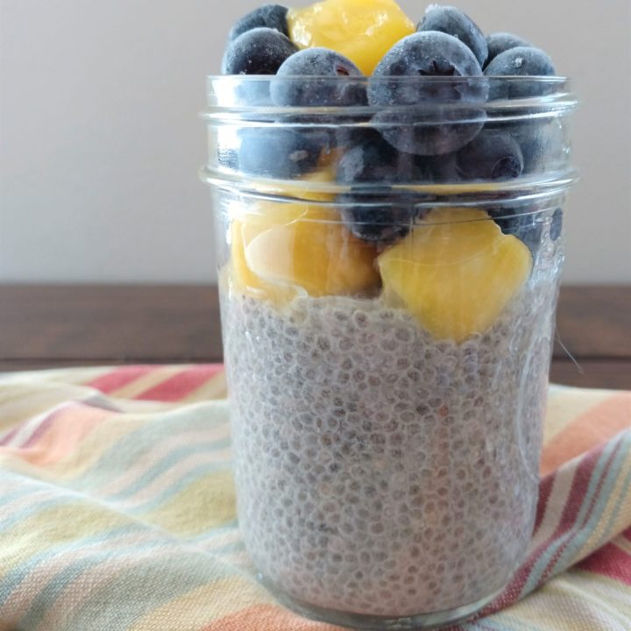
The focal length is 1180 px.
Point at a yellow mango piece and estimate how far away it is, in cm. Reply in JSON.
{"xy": [455, 272], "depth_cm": 22.7}
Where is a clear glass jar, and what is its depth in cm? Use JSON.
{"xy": [387, 340], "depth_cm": 23.1}
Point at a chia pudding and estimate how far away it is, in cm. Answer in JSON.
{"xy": [387, 446], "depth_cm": 23.9}
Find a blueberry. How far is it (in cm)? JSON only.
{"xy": [428, 86], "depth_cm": 21.6}
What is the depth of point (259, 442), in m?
0.256
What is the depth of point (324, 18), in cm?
23.6
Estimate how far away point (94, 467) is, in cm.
31.5
